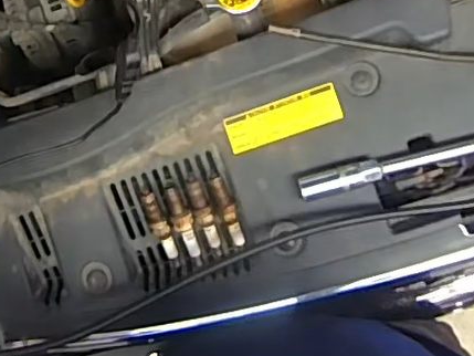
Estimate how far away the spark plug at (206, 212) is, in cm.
53.6
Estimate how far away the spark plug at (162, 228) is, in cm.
54.4
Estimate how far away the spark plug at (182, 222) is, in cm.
53.1
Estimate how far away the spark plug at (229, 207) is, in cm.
53.1
